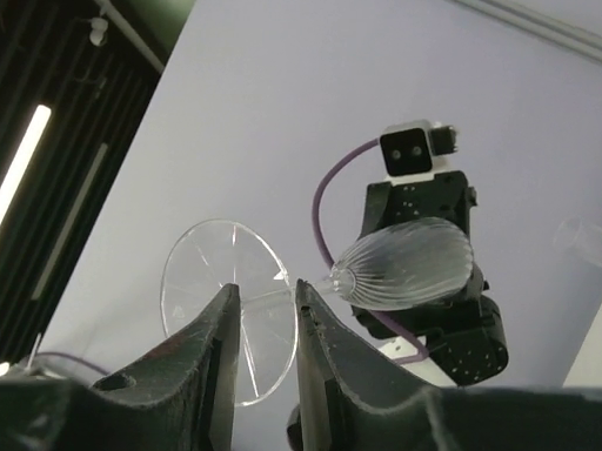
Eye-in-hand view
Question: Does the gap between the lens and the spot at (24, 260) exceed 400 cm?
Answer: No.

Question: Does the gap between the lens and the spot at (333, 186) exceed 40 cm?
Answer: Yes.

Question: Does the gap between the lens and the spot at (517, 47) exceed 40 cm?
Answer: Yes.

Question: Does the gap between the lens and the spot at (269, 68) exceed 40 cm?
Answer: Yes.

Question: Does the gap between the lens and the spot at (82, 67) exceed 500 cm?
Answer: No.

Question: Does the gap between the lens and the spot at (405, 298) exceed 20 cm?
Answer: Yes.

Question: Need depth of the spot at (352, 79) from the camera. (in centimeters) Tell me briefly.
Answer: In camera coordinates, the spot at (352, 79) has a depth of 89.7 cm.

